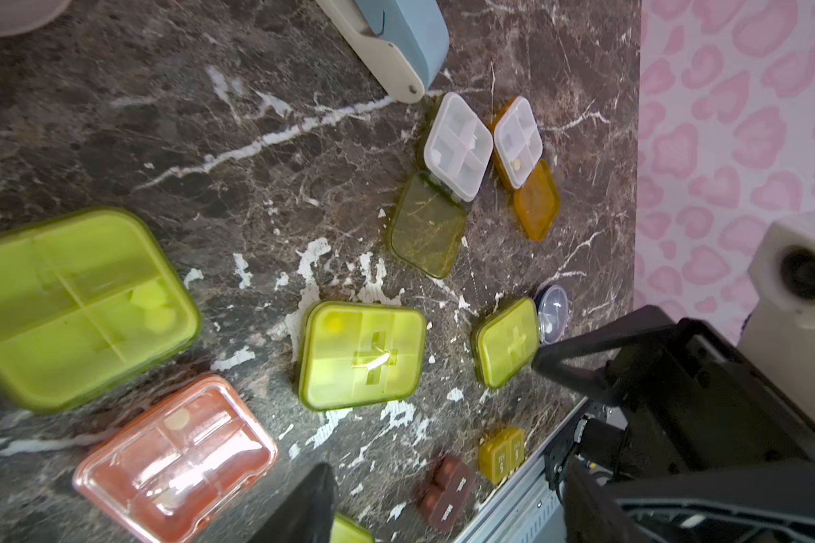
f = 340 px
side offset from the fingertips to the lime-lidded pillbox at [458, 146] ... Right by 9 mm
hand move to the stapler ... Left by 37 mm, up by 126 mm, forward by 197 mm
the lime boxes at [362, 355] lateral displacement from the gripper axis ... Left by 61 mm
fingertip offset to the amber-lidded pillbox at [518, 135] ... Right by 71 mm, up by 66 mm, forward by 305 mm
the salmon box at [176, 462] left or right of hand ... Left
remaining gripper advance to the lime boxes ... 131 mm
